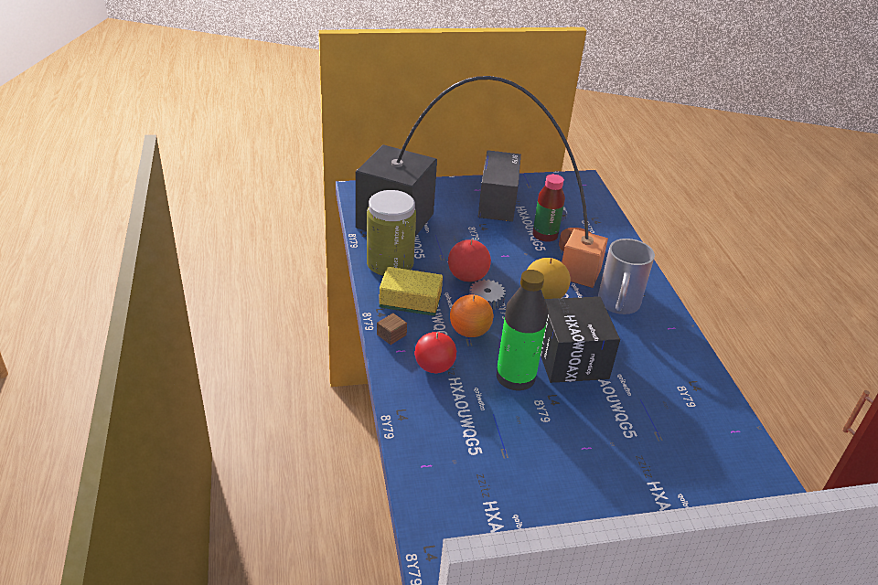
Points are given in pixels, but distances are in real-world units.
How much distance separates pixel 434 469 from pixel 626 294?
41.8 cm

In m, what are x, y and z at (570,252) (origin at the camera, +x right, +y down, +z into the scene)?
(0.214, -0.065, 1.321)

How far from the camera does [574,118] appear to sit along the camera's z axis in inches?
139.75

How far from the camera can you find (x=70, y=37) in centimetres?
385.0

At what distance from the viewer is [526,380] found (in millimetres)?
1139

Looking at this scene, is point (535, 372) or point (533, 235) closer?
point (535, 372)

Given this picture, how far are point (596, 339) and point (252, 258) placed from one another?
171.4 cm

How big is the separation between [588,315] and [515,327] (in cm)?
14.1

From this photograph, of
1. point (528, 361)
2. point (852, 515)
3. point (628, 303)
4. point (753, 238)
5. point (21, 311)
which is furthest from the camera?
point (753, 238)

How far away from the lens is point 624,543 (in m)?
0.585

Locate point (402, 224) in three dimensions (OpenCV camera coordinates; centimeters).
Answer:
(-5.7, -10.7, 127.0)

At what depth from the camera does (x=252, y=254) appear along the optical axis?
2.633m

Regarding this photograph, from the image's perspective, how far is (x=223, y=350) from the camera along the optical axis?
7.468 feet

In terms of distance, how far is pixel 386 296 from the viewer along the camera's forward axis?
1.256m

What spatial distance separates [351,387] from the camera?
7.206ft

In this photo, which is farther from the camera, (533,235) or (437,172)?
(437,172)

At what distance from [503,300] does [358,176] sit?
0.325 m
